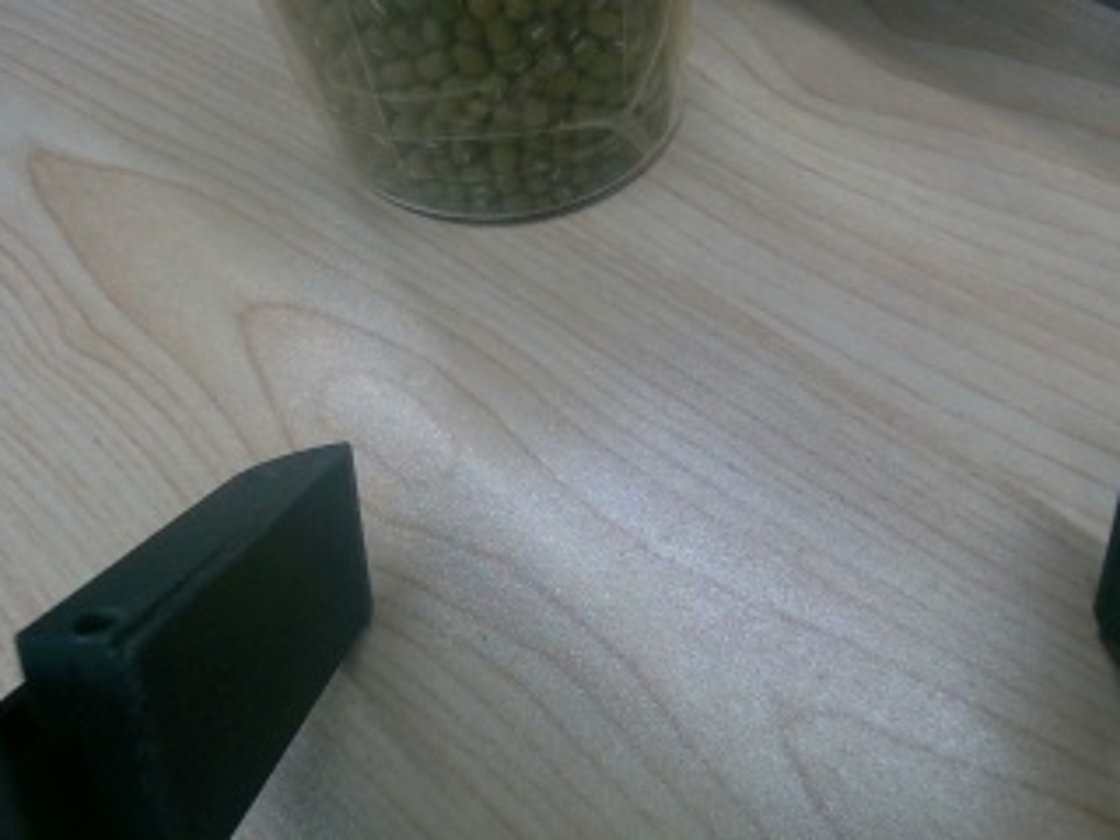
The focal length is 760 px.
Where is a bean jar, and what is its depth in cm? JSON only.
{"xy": [484, 96], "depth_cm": 11.1}
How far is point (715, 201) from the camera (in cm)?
13.4
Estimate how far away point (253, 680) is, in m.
0.07
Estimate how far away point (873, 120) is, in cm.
14.3
